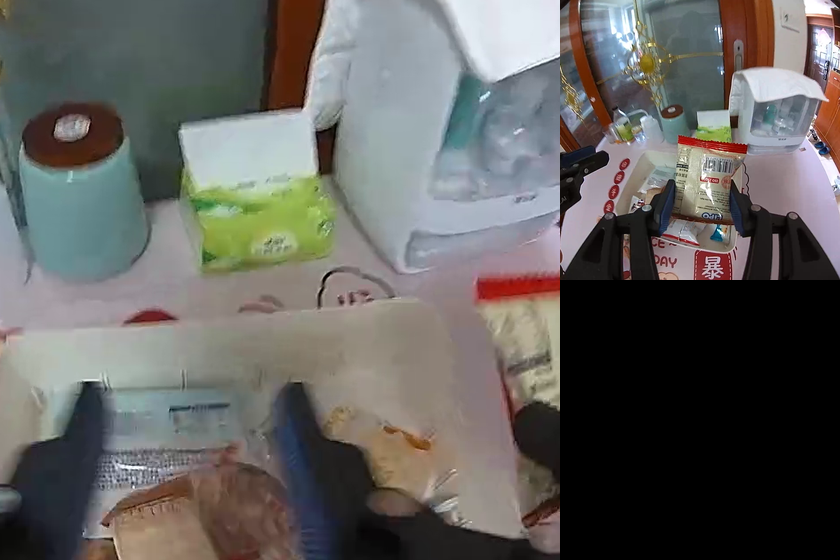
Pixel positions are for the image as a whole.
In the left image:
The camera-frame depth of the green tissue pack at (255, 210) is 477 millimeters.
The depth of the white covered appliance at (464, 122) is 431 millimeters.
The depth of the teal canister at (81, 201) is 414 millimeters.
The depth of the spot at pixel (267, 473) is 334 millimeters.
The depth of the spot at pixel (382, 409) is 427 millimeters.
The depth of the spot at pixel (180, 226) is 542 millimeters.
